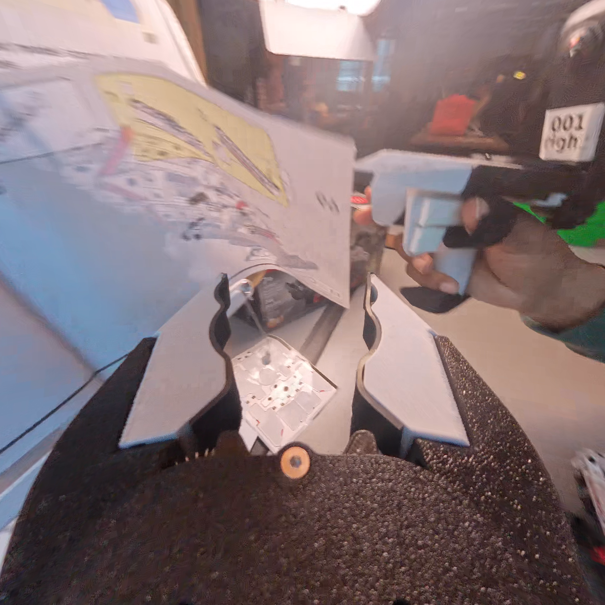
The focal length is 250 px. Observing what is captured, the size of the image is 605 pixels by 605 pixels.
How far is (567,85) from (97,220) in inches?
11.17

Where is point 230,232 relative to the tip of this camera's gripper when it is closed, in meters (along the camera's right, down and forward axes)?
(-0.053, -0.037, 0.033)

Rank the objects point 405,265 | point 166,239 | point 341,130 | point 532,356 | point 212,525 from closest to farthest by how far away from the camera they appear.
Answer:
point 212,525 < point 166,239 < point 532,356 < point 341,130 < point 405,265

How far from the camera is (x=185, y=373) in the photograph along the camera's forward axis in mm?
76

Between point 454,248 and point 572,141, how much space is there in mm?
103

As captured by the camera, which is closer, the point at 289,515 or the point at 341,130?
the point at 289,515

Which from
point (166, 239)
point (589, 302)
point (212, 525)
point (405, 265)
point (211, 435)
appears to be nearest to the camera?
point (212, 525)

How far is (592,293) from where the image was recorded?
0.17 metres

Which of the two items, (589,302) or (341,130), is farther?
(341,130)

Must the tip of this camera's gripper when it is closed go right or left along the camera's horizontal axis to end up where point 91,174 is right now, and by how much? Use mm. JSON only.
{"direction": "left", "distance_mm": 102}

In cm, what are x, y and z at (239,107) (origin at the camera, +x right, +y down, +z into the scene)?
(-4.2, -12.9, 16.8)

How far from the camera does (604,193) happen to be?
0.17 meters

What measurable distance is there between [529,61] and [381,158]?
12.175ft

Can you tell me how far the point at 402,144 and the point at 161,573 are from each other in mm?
3057

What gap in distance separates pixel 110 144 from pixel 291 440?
0.28 metres

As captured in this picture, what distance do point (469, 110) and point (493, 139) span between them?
0.38m

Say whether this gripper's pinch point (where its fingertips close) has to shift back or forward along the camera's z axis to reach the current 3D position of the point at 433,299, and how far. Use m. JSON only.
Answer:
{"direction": "forward", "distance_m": 0.051}

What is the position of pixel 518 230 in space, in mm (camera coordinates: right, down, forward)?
(138, -46, 162)

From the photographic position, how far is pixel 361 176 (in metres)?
0.14

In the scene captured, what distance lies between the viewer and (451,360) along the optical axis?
0.268 feet

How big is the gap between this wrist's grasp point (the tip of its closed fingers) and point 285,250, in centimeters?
5.6

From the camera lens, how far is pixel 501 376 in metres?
0.33

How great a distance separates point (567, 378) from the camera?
12.93 inches

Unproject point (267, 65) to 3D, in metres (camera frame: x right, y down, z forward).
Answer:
(-0.048, -0.324, 0.346)

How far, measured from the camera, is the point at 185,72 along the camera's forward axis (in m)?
0.18

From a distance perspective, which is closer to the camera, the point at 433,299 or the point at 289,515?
the point at 289,515

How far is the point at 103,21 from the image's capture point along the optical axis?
0.14m
